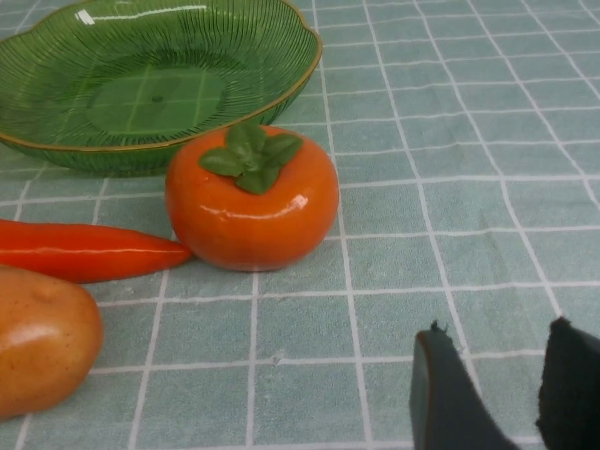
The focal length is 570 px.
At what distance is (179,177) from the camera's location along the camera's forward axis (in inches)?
10.74

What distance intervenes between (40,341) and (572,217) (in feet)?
0.897

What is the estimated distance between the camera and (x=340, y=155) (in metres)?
0.371

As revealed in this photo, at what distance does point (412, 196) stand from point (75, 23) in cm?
32.4

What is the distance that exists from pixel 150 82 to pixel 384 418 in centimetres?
33.0

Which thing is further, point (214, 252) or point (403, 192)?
point (403, 192)

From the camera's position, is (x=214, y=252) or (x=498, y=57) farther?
(x=498, y=57)

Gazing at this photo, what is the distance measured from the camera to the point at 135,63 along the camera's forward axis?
1.562 feet

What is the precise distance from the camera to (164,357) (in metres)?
0.260

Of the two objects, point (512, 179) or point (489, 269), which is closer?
point (489, 269)

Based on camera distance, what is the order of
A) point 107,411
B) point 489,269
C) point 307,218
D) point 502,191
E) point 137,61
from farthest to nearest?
point 137,61, point 502,191, point 489,269, point 307,218, point 107,411

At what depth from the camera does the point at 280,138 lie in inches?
11.16

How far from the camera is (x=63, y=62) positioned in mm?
463

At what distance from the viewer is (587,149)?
1.193ft

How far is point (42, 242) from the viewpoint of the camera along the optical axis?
281mm

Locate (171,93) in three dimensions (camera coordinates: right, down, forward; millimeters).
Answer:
(-100, -102, 439)

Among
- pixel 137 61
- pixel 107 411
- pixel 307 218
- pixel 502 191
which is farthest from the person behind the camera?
pixel 137 61

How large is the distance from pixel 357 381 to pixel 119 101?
29.8cm

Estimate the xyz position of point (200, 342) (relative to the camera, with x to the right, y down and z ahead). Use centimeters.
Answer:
(-4.7, 5.6, 26.5)

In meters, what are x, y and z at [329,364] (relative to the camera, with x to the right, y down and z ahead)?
(0.013, 0.062, 0.254)

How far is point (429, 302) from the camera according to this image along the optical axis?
0.278m

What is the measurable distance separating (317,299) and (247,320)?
0.036 m

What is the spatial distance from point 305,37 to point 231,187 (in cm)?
19.8
